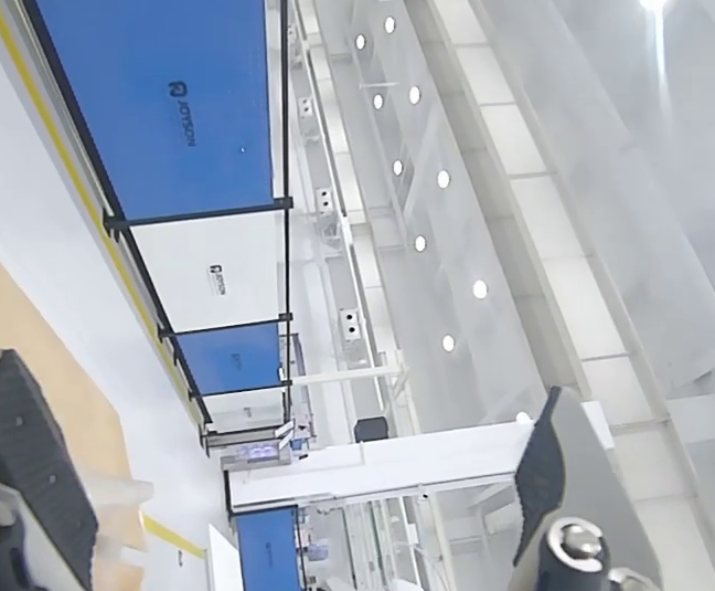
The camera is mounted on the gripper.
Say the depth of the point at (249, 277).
407.9 centimetres.
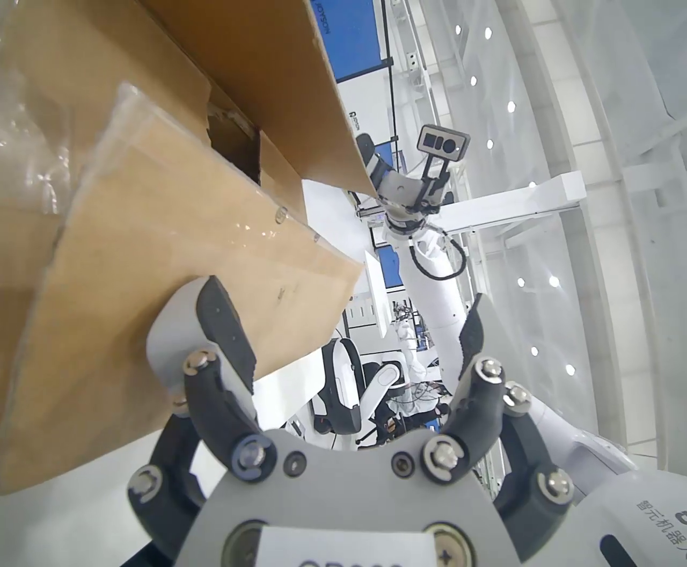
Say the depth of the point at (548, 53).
474.0 centimetres.
